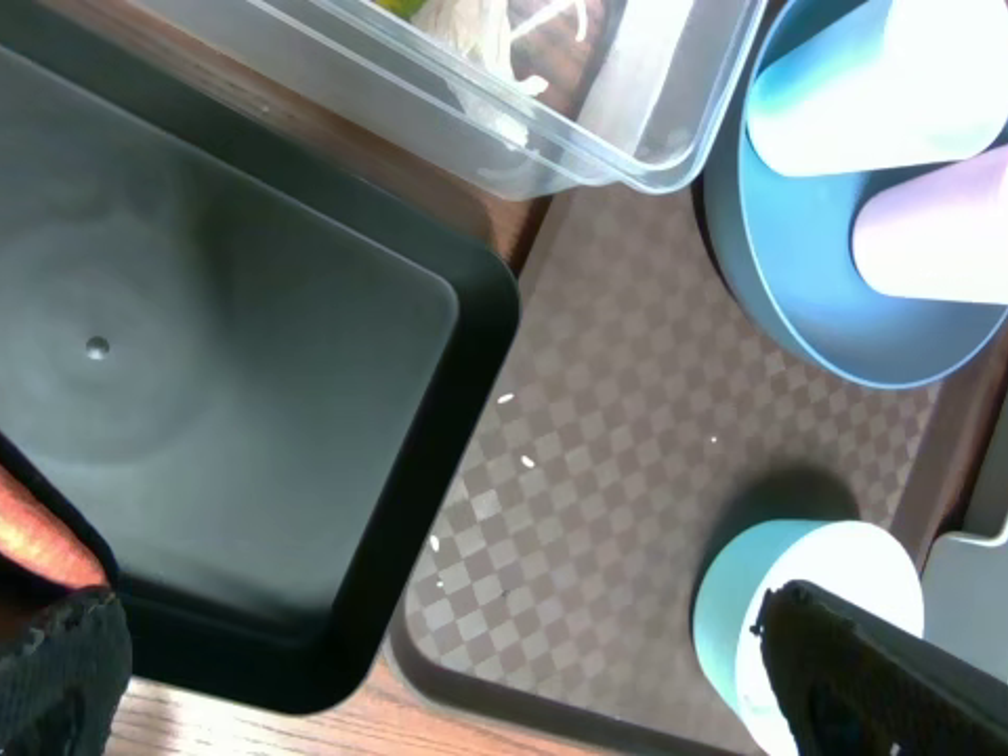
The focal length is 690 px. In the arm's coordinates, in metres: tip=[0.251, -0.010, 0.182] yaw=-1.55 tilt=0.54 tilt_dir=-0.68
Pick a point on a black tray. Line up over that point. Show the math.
Black tray: at (204, 332)
Going straight down, the gripper lands at: (265, 437)
Error right in the picture: about -0.023 m
Error up in the picture: about 0.040 m
Picture right, in the arm's axes = (cos(yaw), sin(yaw)) = (cos(-1.55), sin(-1.55)) = (0.021, -1.000)
Picture up, in the arm's axes = (-sin(yaw), cos(yaw)) = (1.000, 0.021)
Move = error right * picture right + error up * picture up = -0.023 * (0.021, -1.000) + 0.040 * (1.000, 0.021) = (0.040, 0.024) m
New position = tip + move = (0.251, -0.010) + (0.040, 0.024) = (0.291, 0.014) m
Distance to move = sqrt(0.040^2 + 0.024^2) = 0.047 m
Lined up already (within 0.02 m)? 0.047 >= 0.02, so no
